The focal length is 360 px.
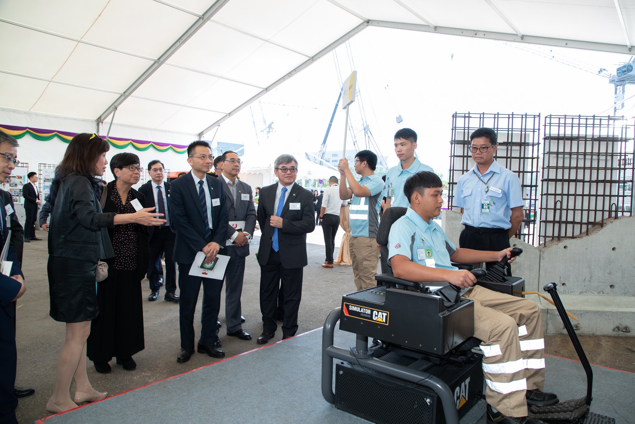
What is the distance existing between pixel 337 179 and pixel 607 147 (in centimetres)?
507

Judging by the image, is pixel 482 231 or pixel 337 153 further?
pixel 337 153

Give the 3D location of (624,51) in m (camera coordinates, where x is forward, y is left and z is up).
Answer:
(4.26, -3.59, 1.87)

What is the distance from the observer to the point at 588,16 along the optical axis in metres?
3.91

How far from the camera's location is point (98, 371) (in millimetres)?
2846

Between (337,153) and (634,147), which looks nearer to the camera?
(634,147)

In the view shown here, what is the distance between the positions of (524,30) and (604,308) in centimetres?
366

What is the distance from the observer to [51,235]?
215 centimetres

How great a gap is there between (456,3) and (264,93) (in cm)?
602

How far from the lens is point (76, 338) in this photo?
2.18m

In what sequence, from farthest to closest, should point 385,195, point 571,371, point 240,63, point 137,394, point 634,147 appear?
point 240,63
point 634,147
point 385,195
point 571,371
point 137,394

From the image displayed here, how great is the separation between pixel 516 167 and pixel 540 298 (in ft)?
5.46

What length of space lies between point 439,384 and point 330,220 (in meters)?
5.91

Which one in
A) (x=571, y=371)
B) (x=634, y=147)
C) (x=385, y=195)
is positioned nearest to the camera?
(x=571, y=371)

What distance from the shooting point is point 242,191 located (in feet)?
12.3

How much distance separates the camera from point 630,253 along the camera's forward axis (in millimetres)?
4008

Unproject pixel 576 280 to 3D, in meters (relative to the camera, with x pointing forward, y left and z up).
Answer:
(4.13, -2.94, -0.78)

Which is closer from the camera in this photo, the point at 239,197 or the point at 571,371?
the point at 571,371

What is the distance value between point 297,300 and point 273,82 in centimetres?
755

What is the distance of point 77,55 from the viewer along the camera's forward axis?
7164mm

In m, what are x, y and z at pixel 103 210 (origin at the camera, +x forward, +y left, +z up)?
(2.78, 1.64, 0.01)

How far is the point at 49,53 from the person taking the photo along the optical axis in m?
6.98

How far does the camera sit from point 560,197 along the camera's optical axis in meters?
4.56
